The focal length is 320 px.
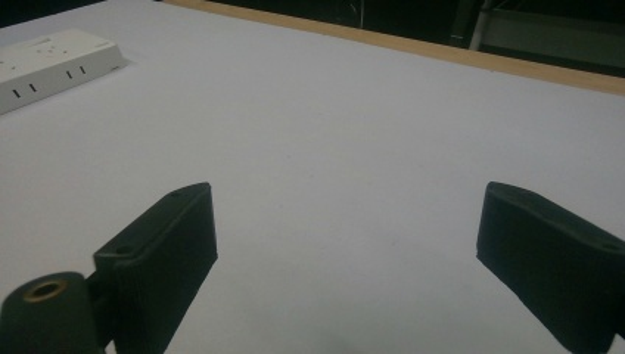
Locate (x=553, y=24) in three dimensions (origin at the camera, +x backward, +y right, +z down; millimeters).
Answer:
(-1427, 1084, -684)

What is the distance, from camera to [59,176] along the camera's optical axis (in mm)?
219

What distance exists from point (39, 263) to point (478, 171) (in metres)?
0.27

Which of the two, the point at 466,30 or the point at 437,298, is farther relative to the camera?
the point at 466,30

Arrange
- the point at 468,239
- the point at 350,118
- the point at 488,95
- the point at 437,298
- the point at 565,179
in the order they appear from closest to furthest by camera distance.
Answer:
the point at 437,298
the point at 468,239
the point at 565,179
the point at 350,118
the point at 488,95

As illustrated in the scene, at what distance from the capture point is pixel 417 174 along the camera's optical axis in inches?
8.76

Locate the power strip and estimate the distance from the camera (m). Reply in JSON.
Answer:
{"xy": [50, 67], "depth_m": 0.289}

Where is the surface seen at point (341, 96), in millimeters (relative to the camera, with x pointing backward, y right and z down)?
(-303, 28, -76)

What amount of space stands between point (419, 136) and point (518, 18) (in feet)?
5.43

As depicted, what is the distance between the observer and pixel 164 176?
220 mm

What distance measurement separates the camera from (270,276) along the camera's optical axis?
0.539ft

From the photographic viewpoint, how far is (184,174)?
221 mm

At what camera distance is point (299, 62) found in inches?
14.05

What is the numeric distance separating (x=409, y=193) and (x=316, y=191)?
0.198 feet

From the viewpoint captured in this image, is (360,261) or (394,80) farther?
(394,80)

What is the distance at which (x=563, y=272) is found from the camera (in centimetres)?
7.0

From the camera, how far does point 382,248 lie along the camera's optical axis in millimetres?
177

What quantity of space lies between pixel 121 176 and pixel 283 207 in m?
0.12
